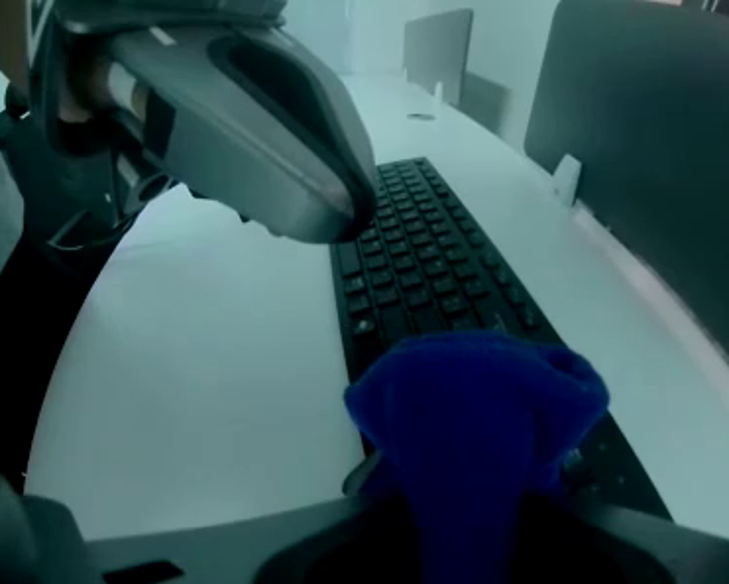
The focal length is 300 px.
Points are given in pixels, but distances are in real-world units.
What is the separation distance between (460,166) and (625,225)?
26.1 centimetres

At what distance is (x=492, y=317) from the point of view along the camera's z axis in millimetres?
175

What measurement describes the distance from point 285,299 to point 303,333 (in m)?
0.04

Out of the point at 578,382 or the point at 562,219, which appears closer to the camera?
the point at 578,382

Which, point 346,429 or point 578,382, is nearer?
point 578,382

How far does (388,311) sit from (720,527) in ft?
0.88

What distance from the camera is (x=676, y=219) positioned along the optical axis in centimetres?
16.8

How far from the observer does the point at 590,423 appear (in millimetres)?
73

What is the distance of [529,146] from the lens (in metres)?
0.40

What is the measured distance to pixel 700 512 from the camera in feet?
0.23

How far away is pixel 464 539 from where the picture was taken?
0.217 feet

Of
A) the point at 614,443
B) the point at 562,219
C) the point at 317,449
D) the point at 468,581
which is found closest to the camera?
the point at 468,581

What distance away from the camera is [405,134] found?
0.56 meters

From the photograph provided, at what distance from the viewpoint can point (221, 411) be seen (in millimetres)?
188

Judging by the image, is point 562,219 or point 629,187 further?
point 562,219

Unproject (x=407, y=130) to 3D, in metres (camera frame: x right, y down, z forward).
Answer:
(0.070, -0.328, 0.581)

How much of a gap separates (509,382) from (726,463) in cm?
21.0

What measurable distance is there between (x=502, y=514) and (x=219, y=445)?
170mm

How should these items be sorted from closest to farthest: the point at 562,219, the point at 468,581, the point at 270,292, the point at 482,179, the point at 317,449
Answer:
the point at 468,581 < the point at 317,449 < the point at 270,292 < the point at 562,219 < the point at 482,179

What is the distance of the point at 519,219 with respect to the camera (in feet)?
1.01

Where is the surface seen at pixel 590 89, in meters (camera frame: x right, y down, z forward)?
(0.233, -0.250, 0.249)

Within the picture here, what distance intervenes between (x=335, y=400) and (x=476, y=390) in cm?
11.9

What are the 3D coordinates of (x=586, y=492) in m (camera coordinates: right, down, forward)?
(0.099, 0.095, 0.093)
